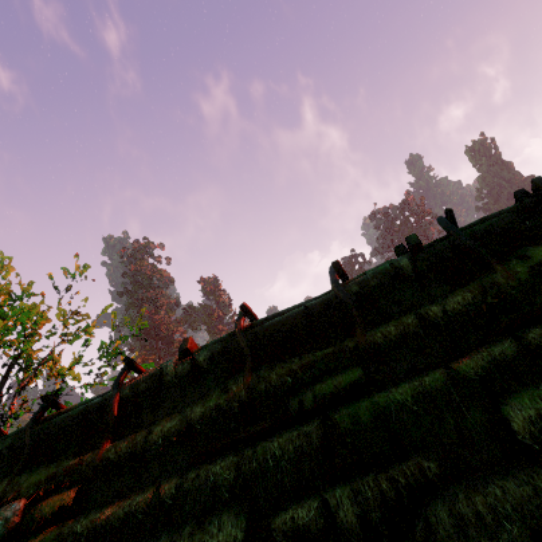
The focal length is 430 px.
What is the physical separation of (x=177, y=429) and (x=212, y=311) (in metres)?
71.0

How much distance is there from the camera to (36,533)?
5850 mm

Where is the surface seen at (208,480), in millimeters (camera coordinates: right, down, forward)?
(-645, 2326, 4813)

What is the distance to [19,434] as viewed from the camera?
25.6ft

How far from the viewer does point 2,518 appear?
6.03 m

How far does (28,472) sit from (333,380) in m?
5.06

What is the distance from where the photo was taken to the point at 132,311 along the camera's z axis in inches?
3078

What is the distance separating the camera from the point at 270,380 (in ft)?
18.6

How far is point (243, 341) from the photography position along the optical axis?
666 cm

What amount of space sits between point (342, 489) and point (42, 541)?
3.87 metres

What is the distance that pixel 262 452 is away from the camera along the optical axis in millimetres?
4695

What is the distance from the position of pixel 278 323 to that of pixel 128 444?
263 cm

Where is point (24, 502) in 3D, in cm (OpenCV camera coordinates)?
(-322, 311, 616)

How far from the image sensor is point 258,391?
5.73m

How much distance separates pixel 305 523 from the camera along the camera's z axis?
3848 millimetres

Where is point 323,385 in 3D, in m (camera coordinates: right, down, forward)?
(0.66, 1.36, 5.00)
